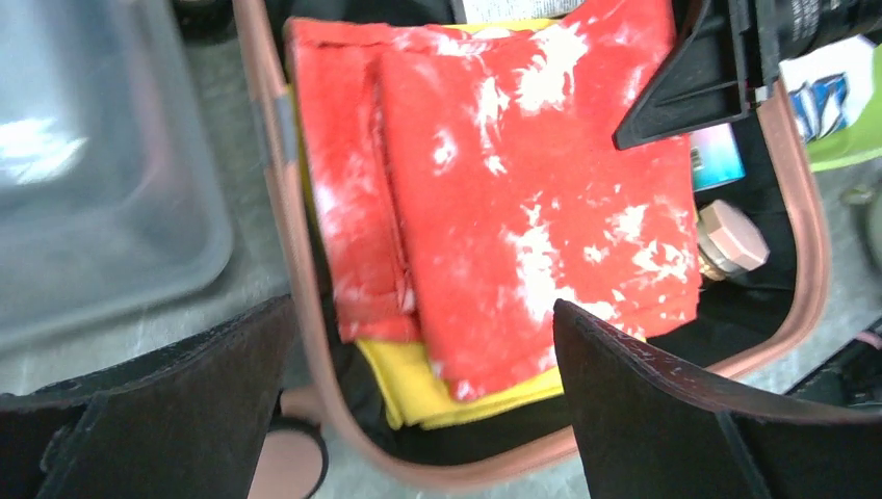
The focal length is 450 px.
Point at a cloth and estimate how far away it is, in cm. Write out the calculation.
Position in the image: (524, 217)
Endpoints: (481, 33), (525, 378)
Apparent size = sqrt((525 - 481)^2 + (378 - 33)^2) = 348 px
Physical size: about 23.3 cm
Distance = focal length * physical size / apparent size = 450 * 23.3 / 348 = 30.1 cm
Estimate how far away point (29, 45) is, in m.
0.261
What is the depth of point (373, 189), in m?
0.256
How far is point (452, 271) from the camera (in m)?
0.258
